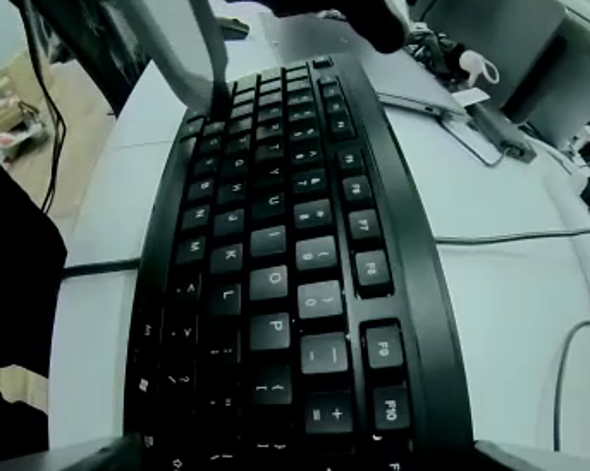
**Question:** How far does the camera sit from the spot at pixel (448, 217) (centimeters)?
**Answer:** 22.9 centimeters

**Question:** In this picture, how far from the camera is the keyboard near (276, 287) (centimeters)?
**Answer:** 10.6 centimeters

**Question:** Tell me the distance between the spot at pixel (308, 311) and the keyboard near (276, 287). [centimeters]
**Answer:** 1.7 centimeters

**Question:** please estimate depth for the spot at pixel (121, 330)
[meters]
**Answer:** 0.125 meters

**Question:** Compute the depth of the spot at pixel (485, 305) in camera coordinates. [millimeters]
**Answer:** 179 millimeters

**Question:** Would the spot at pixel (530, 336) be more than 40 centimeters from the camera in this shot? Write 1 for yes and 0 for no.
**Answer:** 0

